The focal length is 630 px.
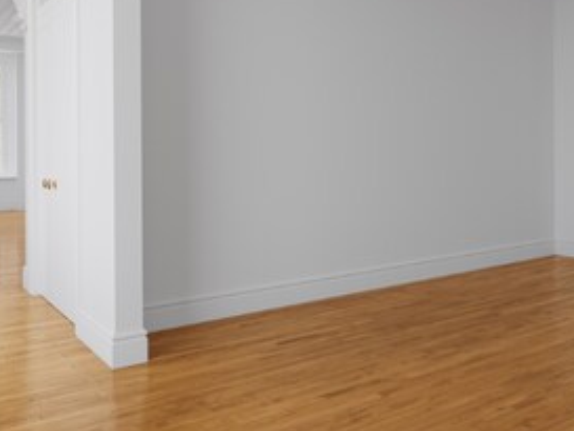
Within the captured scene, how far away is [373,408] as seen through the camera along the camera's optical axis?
307 cm

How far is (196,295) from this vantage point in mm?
4711

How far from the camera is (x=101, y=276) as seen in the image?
13.2 ft

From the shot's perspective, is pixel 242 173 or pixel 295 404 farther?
pixel 242 173

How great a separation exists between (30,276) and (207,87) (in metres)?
2.51

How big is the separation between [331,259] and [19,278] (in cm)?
322

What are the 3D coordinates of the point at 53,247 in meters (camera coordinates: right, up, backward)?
(-1.81, -0.22, -5.28)

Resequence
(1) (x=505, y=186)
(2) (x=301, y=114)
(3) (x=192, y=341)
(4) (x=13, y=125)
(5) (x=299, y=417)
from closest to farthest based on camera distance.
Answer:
(5) (x=299, y=417) < (3) (x=192, y=341) < (2) (x=301, y=114) < (1) (x=505, y=186) < (4) (x=13, y=125)

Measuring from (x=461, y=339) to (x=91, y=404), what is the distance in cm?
222

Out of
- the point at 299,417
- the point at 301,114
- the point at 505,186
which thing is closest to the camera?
the point at 299,417

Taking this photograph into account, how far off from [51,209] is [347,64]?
267cm

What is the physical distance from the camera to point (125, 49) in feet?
12.3

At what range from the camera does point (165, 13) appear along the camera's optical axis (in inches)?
174

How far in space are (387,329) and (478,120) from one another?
2.82 m

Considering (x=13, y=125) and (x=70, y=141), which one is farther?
(x=13, y=125)

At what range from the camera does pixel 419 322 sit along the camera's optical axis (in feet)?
14.8

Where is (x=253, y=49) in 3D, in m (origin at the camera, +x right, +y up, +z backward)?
(-0.24, 1.28, -4.80)

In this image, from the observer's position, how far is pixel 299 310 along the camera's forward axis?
4992 millimetres

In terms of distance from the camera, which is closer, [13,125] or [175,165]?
[175,165]

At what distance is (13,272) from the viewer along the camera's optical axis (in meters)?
6.96

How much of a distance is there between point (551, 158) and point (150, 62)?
15.5ft

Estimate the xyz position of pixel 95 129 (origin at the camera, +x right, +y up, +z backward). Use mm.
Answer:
(-1150, 543, -4001)

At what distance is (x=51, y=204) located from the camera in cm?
528
